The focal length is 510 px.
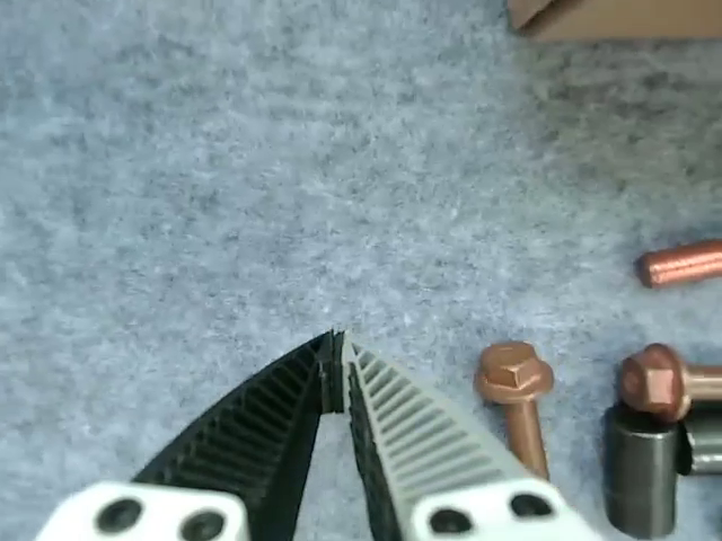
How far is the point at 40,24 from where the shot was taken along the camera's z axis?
10.9 cm

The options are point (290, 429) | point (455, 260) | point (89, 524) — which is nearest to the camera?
point (89, 524)

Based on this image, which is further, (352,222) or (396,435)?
(352,222)

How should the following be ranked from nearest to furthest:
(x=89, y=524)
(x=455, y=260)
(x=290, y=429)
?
(x=89, y=524), (x=290, y=429), (x=455, y=260)

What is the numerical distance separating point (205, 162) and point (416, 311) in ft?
0.209

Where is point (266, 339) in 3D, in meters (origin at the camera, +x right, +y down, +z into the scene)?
(-0.023, 0.020, 0.135)

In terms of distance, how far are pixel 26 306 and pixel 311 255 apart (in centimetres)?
7.4

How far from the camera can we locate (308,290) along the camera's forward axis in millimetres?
131

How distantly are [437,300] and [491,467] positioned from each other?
0.055 m

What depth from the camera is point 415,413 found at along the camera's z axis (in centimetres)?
9.6

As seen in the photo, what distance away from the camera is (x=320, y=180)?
121 millimetres

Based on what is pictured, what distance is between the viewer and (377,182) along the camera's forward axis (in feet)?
0.399

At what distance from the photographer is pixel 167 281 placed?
13.0 centimetres

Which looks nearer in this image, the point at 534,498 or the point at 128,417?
the point at 534,498

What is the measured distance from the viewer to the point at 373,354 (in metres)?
0.114

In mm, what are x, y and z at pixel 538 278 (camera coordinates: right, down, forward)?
(47, 4, 130)

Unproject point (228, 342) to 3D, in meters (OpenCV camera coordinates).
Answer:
(-0.033, 0.020, 0.135)

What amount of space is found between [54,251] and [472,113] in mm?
106

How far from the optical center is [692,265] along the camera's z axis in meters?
0.120

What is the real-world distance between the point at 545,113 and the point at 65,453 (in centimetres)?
15.7

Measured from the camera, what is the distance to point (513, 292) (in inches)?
5.16

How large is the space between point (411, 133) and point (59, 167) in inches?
3.23

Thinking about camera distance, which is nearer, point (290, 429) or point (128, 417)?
point (290, 429)
